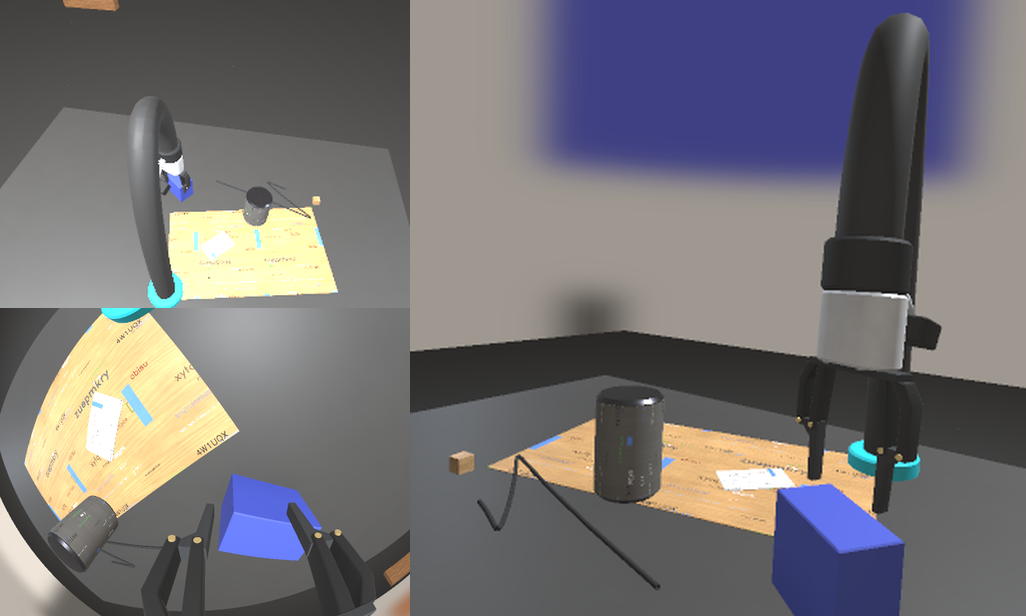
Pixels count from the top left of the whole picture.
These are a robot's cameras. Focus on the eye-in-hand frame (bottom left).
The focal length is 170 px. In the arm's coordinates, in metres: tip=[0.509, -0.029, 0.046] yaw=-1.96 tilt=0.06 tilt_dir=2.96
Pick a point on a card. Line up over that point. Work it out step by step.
Card: pixel (103, 425)
Going straight down, the gripper lands at: (244, 472)
Error right in the image ≈ -0.183 m
Error up in the image ≈ 0.066 m
Image right, in the arm's axes = (cos(yaw), sin(yaw)) = (cos(-1.96), sin(-1.96)) = (-0.379, -0.925)
Image up, in the arm's axes = (-sin(yaw), cos(yaw)) = (0.925, -0.379)
Move = error right × image right + error up × image up = -0.183 × (-0.379, -0.925) + 0.066 × (0.925, -0.379) = (0.130, 0.144) m
Target = tip + move = (0.509, -0.029) + (0.130, 0.144) = (0.639, 0.115) m
Distance to move = √(0.130² + 0.144²) = 0.194 m
Lined up to begin with (within 0.02 m)? 0.194 ≥ 0.02, so no
